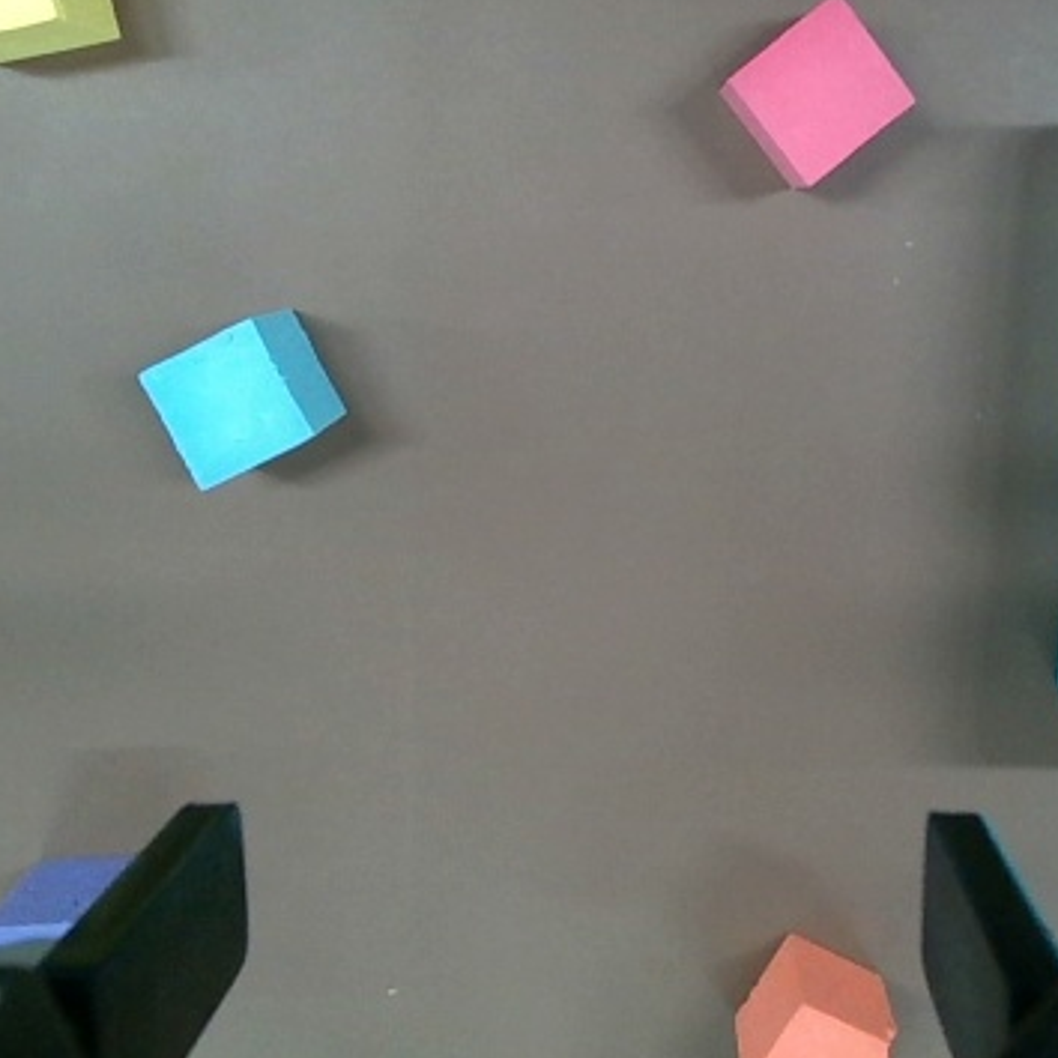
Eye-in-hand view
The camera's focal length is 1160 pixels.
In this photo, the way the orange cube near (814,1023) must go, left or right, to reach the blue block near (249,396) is left.
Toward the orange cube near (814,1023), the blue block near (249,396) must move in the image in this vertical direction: down.
